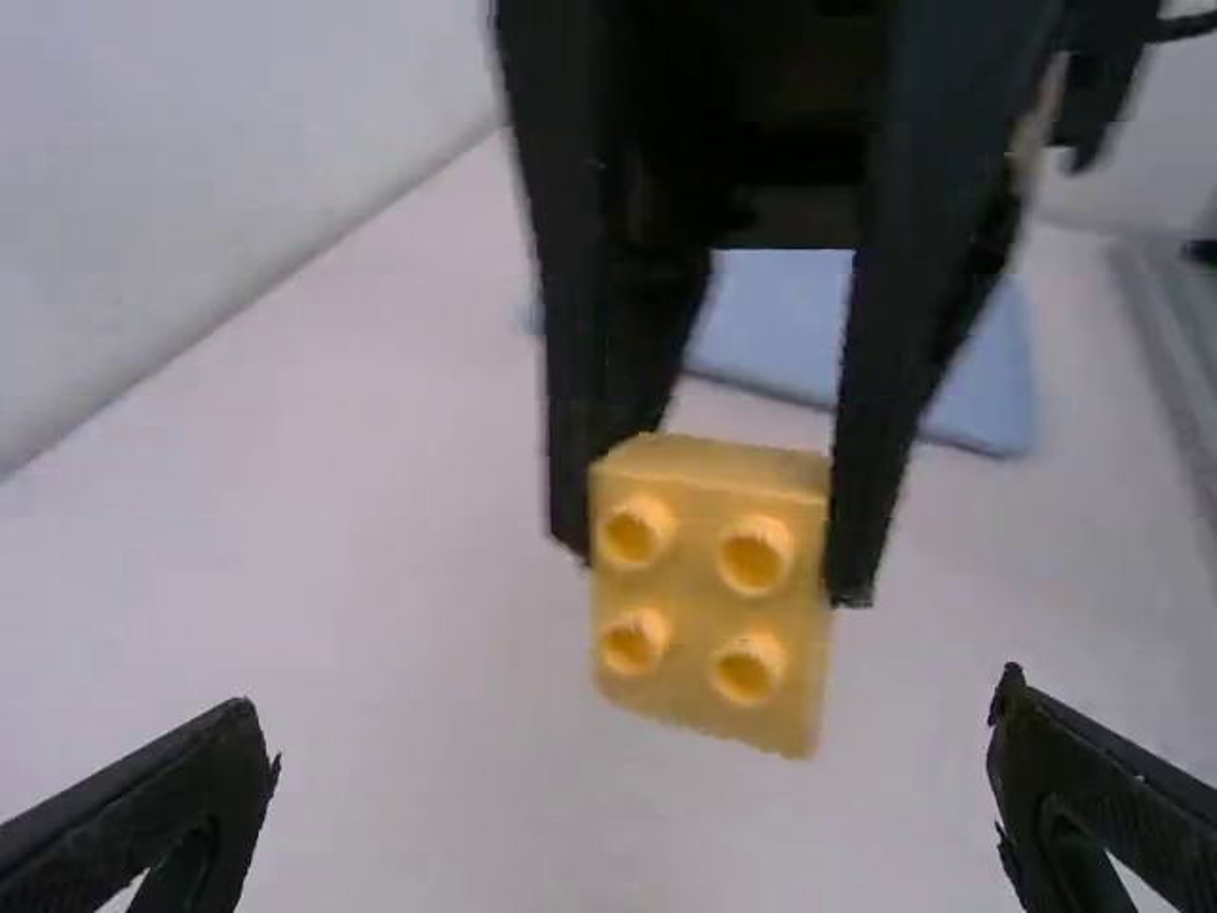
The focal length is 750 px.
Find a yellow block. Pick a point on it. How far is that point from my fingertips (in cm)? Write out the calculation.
Where the fingertips would meet: at (628, 733), depth ≈ 9.5 cm
Yellow block: at (693, 605), depth ≈ 9.5 cm
Ahead = object depth - fingertip depth = 9.5 - 9.5 = 0.0 cm
Right of the fingertips ≈ 0.8 cm
Down from the fingertips ≈ -1.6 cm
Distance = √(ahead² + right² + down²) = √(0.0² + 0.8² + (-1.6)²) = 1.8 cm
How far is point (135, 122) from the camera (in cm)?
44.7
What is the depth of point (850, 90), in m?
0.11
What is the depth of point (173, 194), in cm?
48.6
